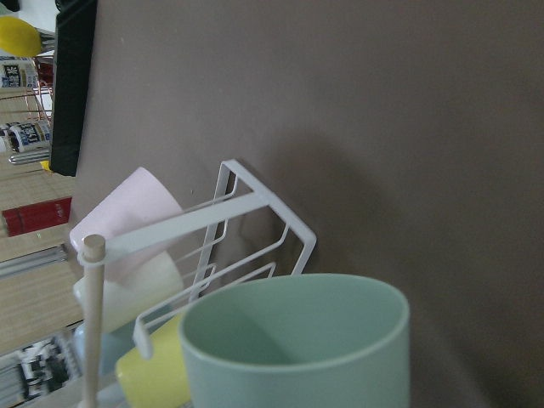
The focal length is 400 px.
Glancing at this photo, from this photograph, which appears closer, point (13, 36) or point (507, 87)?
point (507, 87)

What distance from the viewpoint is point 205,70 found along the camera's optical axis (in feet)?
1.346

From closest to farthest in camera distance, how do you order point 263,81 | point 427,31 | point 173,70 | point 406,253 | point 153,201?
point 427,31 → point 406,253 → point 153,201 → point 263,81 → point 173,70

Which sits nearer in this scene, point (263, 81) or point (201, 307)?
point (201, 307)

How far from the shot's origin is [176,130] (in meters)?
0.471

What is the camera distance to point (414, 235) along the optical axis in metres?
0.273

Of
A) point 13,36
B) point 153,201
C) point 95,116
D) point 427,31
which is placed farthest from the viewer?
point 13,36

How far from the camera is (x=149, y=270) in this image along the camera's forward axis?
336mm

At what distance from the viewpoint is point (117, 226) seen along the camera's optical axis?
0.316 metres

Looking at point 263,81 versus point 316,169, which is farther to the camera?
point 263,81

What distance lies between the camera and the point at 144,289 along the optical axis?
33.4 cm

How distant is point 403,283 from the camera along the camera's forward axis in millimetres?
285

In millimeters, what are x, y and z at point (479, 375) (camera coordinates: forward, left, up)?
(255, -134, -109)

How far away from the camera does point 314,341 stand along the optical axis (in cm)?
18.6

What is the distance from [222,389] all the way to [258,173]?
0.260 metres

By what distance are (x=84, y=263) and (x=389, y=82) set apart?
0.773 feet

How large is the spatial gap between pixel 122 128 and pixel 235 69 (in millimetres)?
270

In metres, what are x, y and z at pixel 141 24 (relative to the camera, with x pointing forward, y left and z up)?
(0.484, 0.160, 0.223)

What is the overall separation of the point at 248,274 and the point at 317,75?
21.0 centimetres

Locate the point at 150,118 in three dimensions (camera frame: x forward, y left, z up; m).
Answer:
(0.511, 0.158, 0.114)

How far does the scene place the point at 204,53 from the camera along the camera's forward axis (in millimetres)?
406

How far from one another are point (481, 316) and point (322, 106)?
7.29 inches

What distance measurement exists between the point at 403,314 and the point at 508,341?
0.127 m
